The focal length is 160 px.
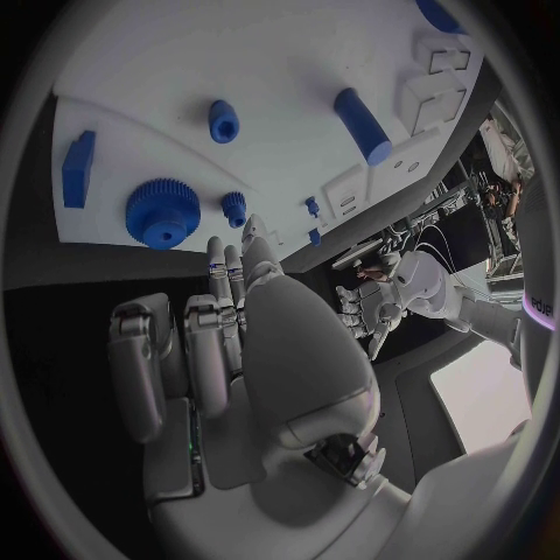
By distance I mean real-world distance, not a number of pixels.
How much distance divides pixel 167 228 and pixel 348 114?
0.445ft

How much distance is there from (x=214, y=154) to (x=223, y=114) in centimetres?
3.2

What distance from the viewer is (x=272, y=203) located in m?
0.17

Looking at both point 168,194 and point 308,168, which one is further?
point 308,168

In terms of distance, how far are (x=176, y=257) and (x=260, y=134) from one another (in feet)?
0.56

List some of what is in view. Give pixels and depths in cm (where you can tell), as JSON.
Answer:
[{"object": "blue block", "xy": [78, 167]}, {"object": "blue gear", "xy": [160, 210], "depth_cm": 9.2}]

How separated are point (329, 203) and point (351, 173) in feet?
0.21

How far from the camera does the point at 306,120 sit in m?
0.08

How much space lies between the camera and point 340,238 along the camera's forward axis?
451 millimetres

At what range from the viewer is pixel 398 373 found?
2095 millimetres

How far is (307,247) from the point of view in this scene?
0.41 metres

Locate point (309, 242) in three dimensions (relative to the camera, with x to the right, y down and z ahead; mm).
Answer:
(81, -73, 357)

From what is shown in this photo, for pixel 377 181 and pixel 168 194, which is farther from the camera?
pixel 377 181

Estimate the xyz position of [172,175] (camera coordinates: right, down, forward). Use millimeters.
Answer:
(-71, -59, 86)

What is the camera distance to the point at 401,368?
2.16 meters

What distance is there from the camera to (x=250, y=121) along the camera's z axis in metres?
0.07

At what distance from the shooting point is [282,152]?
0.327ft

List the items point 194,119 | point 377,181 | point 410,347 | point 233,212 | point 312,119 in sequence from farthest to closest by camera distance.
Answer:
point 410,347
point 377,181
point 233,212
point 312,119
point 194,119
